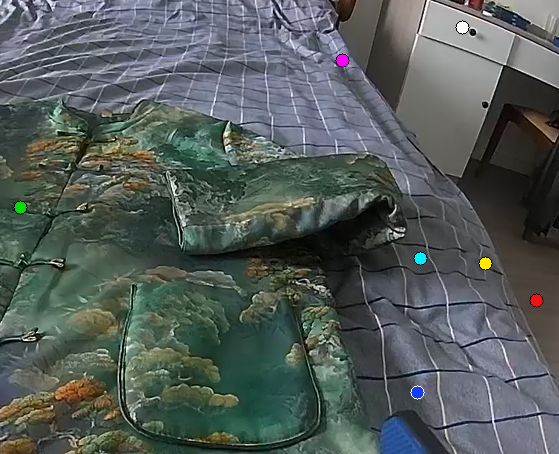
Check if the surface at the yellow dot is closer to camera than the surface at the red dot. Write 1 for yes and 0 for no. 1
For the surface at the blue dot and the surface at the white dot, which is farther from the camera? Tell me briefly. Probably the surface at the white dot.
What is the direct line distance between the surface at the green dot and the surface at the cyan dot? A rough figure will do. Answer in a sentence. They're about 436 mm apart.
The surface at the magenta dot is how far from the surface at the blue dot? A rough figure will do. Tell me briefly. Straight line: 1090 mm.
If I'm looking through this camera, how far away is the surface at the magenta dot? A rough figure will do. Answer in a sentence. I'd estimate 1277 mm.
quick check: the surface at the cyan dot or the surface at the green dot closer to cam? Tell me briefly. The surface at the green dot.
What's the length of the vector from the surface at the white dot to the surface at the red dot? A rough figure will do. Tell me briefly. Approximately 1004 mm.
